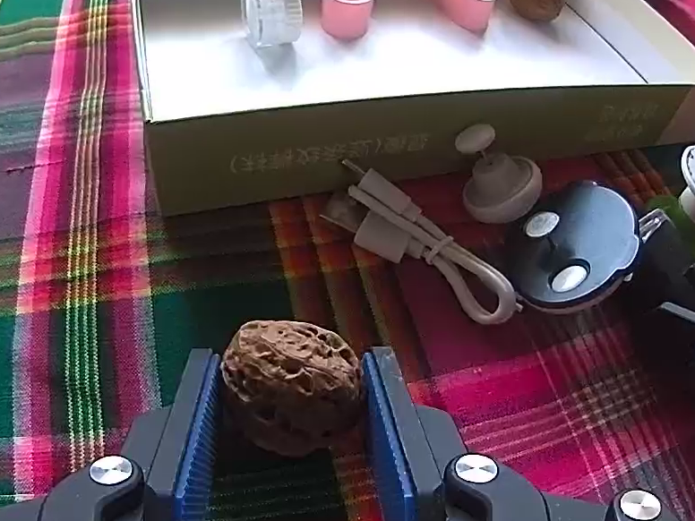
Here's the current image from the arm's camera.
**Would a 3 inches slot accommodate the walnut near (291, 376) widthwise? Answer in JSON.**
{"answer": true}

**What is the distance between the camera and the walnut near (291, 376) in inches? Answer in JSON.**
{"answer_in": 4.1}

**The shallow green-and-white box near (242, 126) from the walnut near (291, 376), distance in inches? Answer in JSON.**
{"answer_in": 2.6}

